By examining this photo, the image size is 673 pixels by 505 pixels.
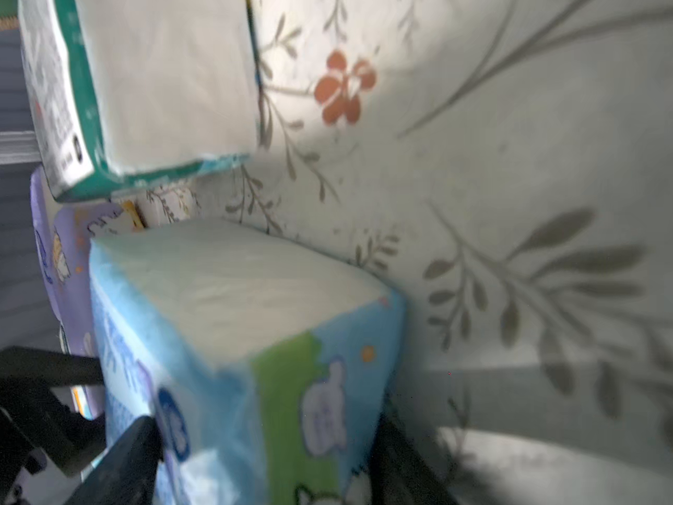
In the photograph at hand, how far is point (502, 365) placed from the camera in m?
0.08

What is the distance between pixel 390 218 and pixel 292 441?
53 millimetres

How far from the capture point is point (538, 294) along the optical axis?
2.95 inches

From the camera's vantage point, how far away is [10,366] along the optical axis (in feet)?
0.41

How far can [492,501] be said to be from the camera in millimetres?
91

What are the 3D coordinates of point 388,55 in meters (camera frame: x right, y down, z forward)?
(0.011, -0.042, 0.082)

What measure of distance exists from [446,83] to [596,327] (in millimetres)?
49

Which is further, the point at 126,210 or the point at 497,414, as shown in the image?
the point at 126,210

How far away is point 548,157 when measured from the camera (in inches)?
2.70

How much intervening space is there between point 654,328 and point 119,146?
0.355ft

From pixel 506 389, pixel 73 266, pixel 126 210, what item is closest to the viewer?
pixel 506 389

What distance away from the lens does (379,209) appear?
9.3 cm

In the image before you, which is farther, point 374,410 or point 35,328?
point 35,328

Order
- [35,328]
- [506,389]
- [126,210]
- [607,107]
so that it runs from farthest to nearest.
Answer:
[35,328] > [126,210] > [506,389] > [607,107]

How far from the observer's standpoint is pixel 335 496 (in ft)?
0.24

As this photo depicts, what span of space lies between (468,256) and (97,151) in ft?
0.29

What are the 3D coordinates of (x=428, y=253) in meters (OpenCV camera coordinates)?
(0.020, 0.000, 0.087)

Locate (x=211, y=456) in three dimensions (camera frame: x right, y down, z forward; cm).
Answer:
(-2.3, 3.5, 6.2)

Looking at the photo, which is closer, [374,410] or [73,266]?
[374,410]

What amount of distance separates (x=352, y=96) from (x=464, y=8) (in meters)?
0.03

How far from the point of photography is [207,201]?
15.5 cm

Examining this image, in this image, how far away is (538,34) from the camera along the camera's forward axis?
0.07 meters

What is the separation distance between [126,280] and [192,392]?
0.135 ft
